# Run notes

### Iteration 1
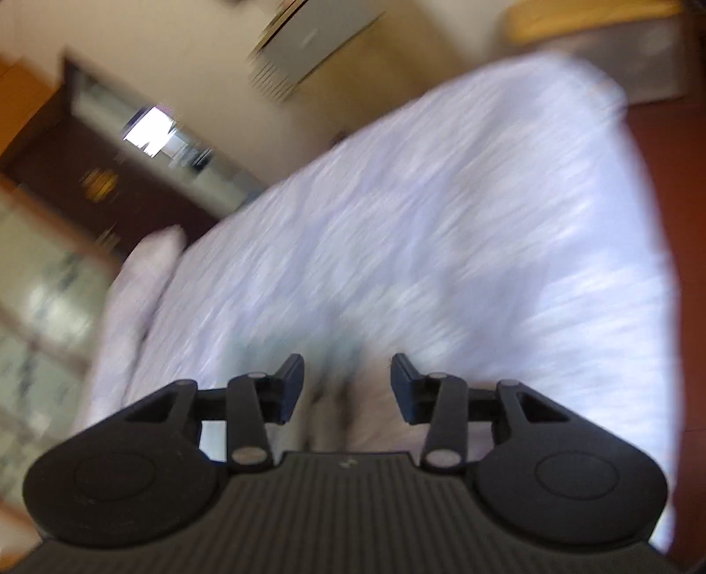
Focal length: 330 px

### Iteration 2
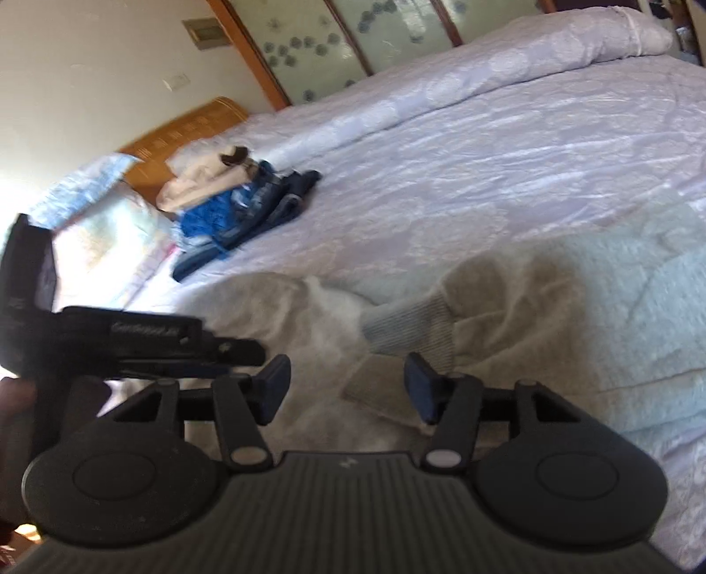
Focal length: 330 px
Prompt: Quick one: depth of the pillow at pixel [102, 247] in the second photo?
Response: 716 millimeters

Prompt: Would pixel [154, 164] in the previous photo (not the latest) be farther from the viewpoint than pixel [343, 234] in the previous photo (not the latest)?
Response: yes

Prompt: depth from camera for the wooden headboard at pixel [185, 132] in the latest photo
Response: 1366 millimeters

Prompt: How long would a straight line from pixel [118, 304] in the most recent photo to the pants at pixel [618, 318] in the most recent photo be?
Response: 934 millimeters

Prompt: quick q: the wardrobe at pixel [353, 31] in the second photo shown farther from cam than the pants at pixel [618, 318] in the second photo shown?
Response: yes

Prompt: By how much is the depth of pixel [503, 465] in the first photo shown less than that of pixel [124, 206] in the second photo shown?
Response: 758 millimeters

